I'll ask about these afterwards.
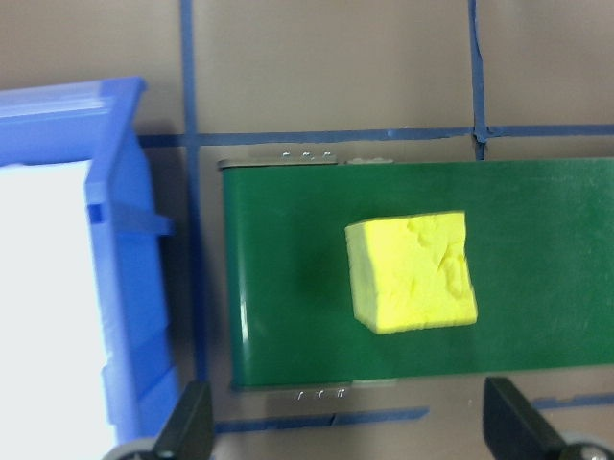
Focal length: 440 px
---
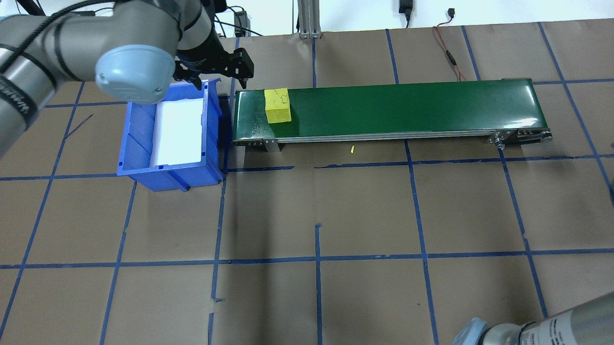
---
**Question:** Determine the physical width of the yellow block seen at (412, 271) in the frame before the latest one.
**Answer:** 7.3 centimetres

